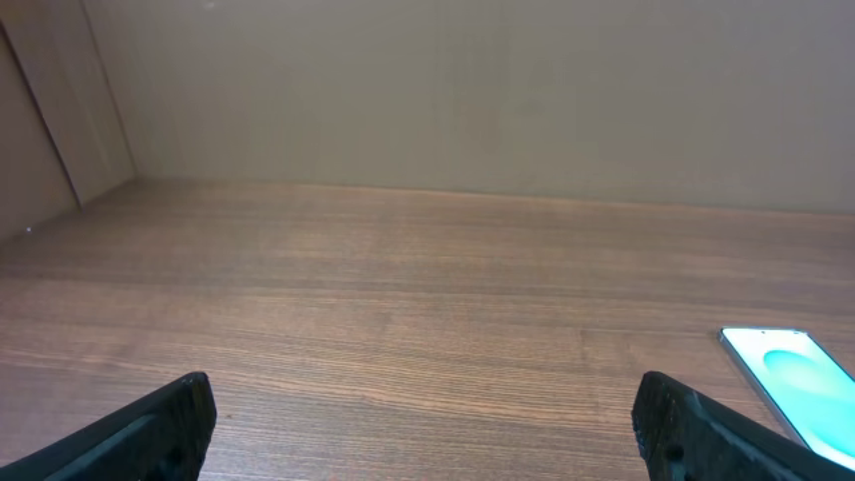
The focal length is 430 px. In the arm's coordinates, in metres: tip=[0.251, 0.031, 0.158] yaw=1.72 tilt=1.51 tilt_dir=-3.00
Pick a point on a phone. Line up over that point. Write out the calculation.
Phone: at (803, 382)
Going straight down, the gripper lands: below the image
Offset right in the image: about 0.276 m
Offset up in the image: about 0.154 m
Image right, in the arm's axes = (cos(yaw), sin(yaw)) = (cos(1.72), sin(1.72)) = (-0.149, 0.989)
Image up, in the arm's axes = (-sin(yaw), cos(yaw)) = (-0.989, -0.149)
Move = offset right * image right + offset up * image up = 0.276 * (-0.149, 0.989) + 0.154 * (-0.989, -0.149) = (-0.193, 0.250) m
Goal = tip + move = (0.251, 0.031) + (-0.193, 0.250) = (0.058, 0.281) m
Distance to move = sqrt((-0.193)^2 + 0.250^2) = 0.316 m
Lined up before the move (within 0.02 m)? 0.316 >= 0.02, so no
